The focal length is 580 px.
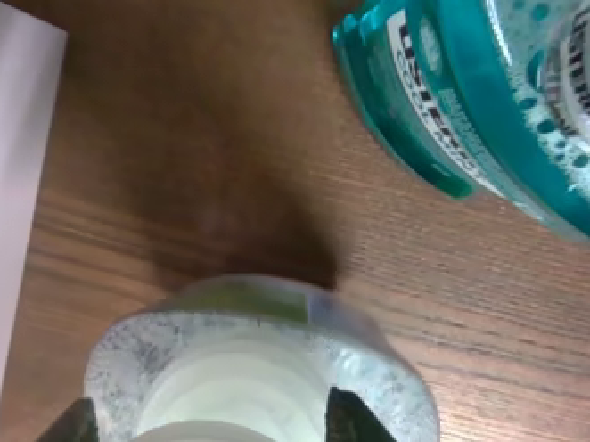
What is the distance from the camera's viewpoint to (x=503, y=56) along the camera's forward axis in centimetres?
10.7

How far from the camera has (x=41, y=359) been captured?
24.7 centimetres

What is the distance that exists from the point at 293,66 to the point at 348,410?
17.0 cm

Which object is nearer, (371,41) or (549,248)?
(371,41)

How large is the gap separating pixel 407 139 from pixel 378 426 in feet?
0.435

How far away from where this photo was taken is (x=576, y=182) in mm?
113

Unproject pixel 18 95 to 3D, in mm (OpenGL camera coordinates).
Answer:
(-94, 43, -185)

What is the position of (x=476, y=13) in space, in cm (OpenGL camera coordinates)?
(3.1, 3.6, -10.7)

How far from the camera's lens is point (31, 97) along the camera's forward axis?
0.647ft

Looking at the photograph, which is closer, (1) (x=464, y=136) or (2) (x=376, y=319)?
(1) (x=464, y=136)

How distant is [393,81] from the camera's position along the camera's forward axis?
175mm

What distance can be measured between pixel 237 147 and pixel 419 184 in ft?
0.246

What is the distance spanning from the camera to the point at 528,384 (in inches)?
10.46

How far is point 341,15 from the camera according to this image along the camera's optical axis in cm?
23.1

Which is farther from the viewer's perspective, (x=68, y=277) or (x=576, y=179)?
(x=68, y=277)

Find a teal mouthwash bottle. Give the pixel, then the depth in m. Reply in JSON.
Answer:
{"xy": [551, 79], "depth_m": 0.096}

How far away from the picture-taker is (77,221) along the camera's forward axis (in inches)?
9.33

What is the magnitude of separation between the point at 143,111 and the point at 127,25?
35 mm
